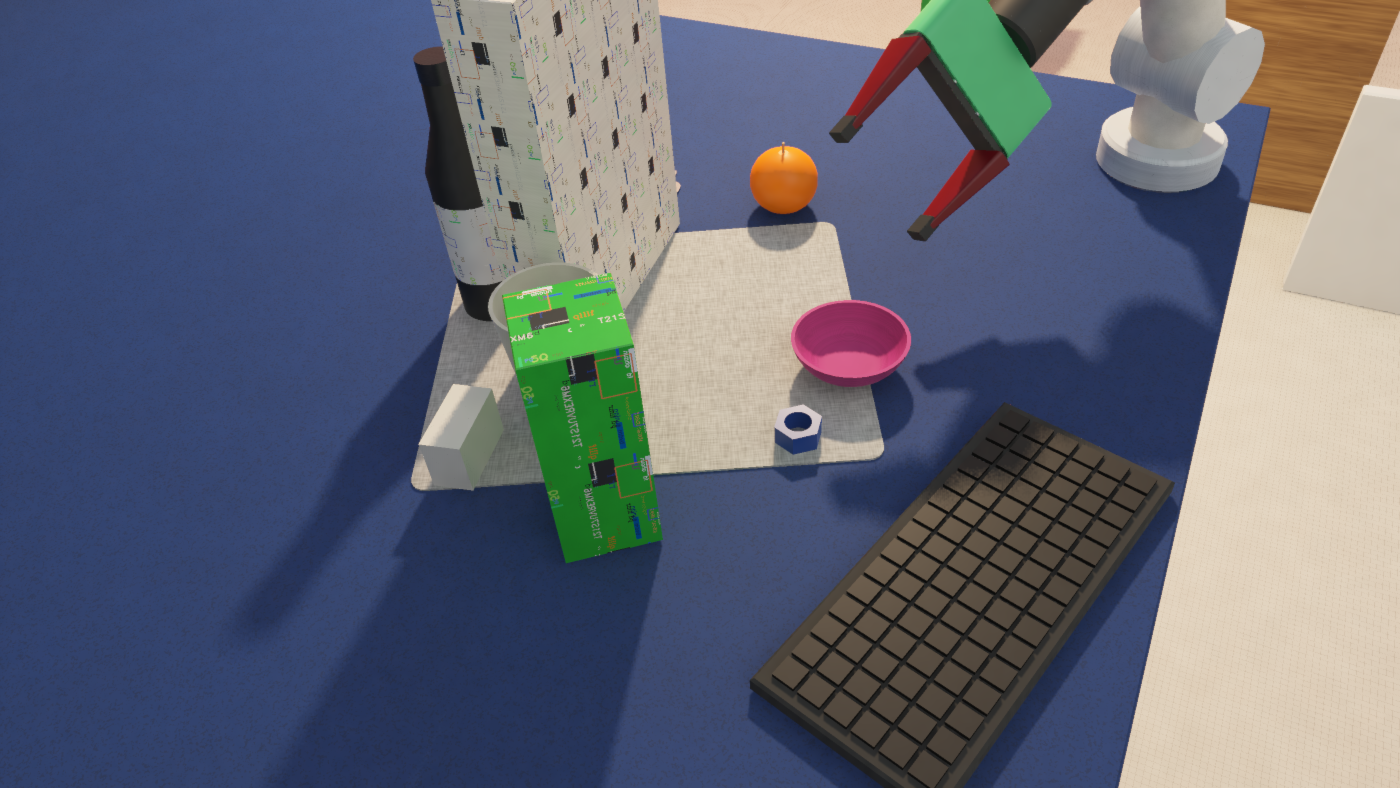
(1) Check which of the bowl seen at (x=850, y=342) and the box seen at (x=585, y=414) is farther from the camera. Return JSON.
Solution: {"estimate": "bowl"}
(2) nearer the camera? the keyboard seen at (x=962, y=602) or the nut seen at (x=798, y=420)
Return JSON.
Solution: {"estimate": "keyboard"}
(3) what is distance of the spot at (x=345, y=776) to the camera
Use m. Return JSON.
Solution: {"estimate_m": 0.594}
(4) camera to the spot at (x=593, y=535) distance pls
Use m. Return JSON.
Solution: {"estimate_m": 0.679}
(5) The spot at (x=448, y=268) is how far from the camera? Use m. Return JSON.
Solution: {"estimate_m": 0.954}
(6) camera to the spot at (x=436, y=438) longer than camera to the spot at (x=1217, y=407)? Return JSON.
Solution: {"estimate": false}
